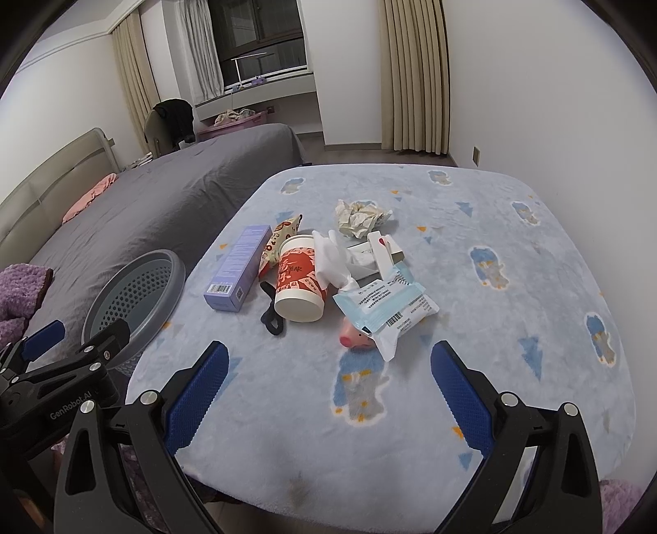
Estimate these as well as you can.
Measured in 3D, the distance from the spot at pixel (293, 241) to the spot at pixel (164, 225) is 0.517 metres.
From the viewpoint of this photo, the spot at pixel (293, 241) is 0.288 metres away.
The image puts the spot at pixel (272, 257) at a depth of 0.328 metres.
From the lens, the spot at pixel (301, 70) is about 1.852 metres away.
